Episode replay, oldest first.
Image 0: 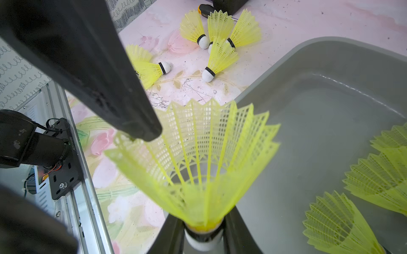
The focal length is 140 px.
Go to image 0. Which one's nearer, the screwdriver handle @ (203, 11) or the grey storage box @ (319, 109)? the grey storage box
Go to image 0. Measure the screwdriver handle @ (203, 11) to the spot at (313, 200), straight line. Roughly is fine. 18 inches
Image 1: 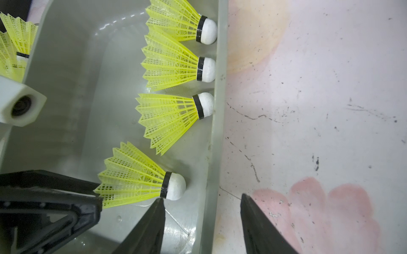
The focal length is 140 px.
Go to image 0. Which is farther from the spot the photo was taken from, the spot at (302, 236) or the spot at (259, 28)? the spot at (259, 28)
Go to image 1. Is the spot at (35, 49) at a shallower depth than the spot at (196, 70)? no
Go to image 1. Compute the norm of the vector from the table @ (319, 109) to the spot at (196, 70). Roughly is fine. 5 inches
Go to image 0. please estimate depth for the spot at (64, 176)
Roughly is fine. 12 inches
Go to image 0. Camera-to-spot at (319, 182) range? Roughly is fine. 8 inches
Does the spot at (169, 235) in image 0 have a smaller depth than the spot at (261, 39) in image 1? yes
